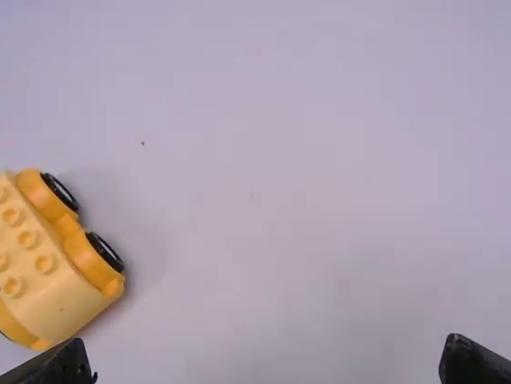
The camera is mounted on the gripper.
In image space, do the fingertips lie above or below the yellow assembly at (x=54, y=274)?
Below.
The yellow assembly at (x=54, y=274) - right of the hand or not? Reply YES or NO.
NO.
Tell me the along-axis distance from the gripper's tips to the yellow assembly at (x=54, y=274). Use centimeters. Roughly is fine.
7 cm.
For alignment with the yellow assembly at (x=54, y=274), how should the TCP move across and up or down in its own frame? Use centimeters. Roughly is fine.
10 cm to the left, 2 cm down.
